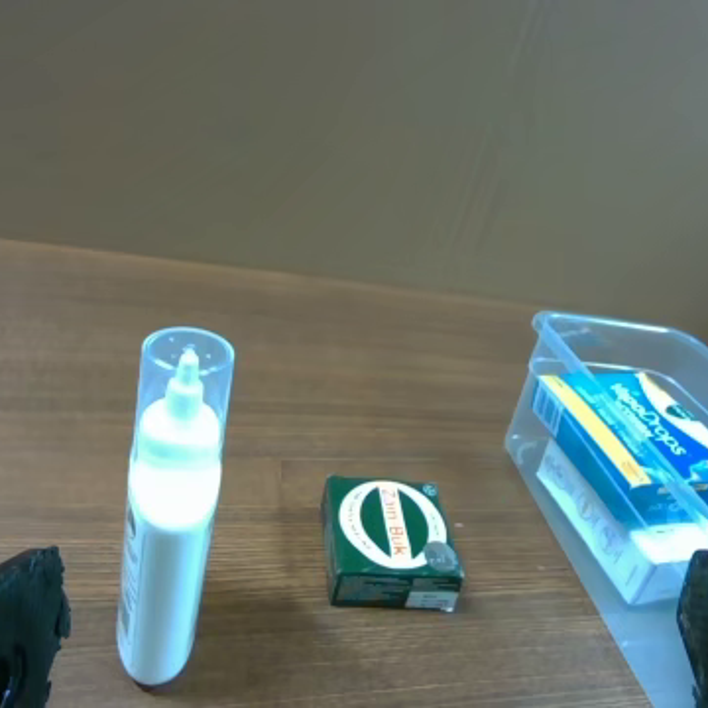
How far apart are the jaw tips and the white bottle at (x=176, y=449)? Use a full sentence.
Distance from the claw tips to the white bottle is estimated at 12.6 centimetres.
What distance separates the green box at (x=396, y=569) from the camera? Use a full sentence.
Along the camera's viewing axis, the green box at (x=396, y=569) is 30.1 centimetres out.
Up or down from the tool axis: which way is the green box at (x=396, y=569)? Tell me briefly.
The gripper should go down.
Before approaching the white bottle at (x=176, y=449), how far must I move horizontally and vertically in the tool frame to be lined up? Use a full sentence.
The gripper should go 6.4 centimetres to the left and 4.5 centimetres down.
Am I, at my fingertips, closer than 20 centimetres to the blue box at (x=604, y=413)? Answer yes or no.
No.
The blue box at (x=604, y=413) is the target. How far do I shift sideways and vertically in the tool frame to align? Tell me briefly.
Go 13.2 centimetres to the right and 12.0 centimetres down.
